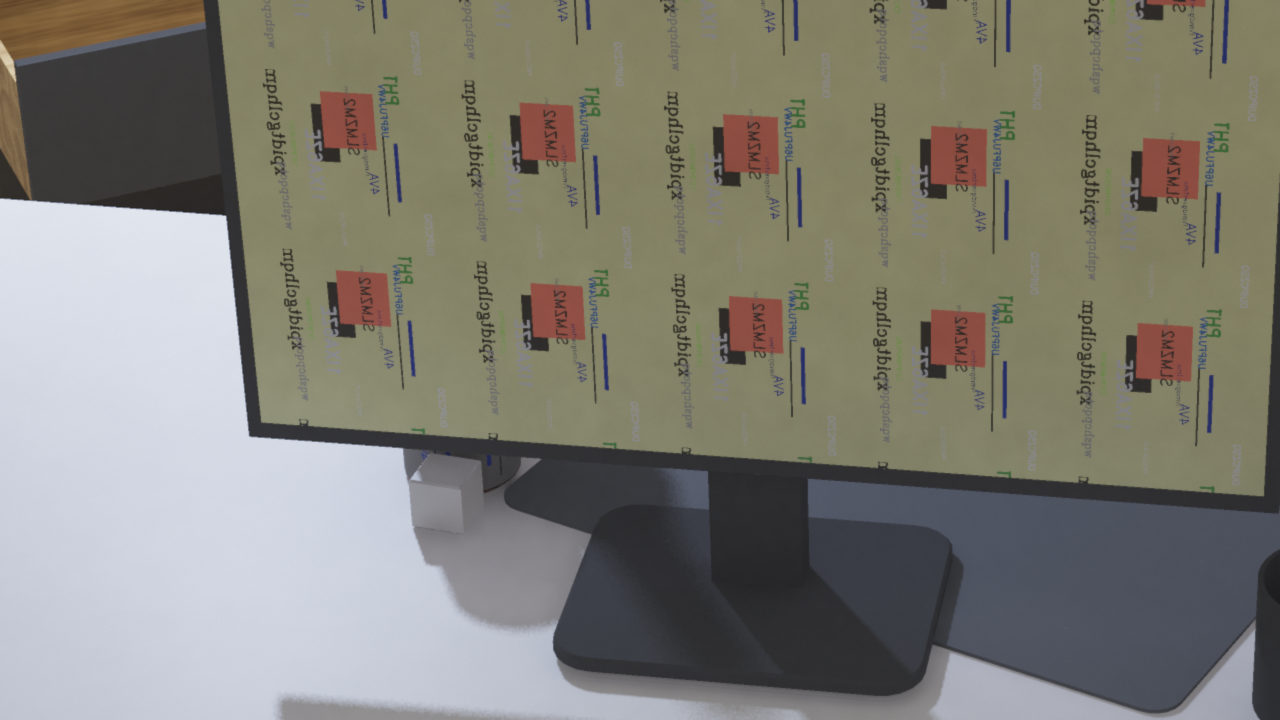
<question>Depth of the cube at [446, 493] from the viewer? A rough figure will do.</question>
<answer>2.4m.</answer>
<question>depth of the monitor at [766, 278]
A rough figure will do.</question>
<answer>2.2m.</answer>
<question>Tell me how far into the scene the point at [999, 419] sits, measured from the camera. A rough figure will do.</question>
<answer>2.2m.</answer>
<question>If I'm looking through this camera, how far away is the point at [461, 674]? A rough figure will do.</question>
<answer>2.3m.</answer>
<question>Find the depth of the point at [912, 319]. A rough figure will do.</question>
<answer>2.2m.</answer>
<question>Is the point at [307, 379] at less than 5m from the camera?</question>
<answer>Yes.</answer>
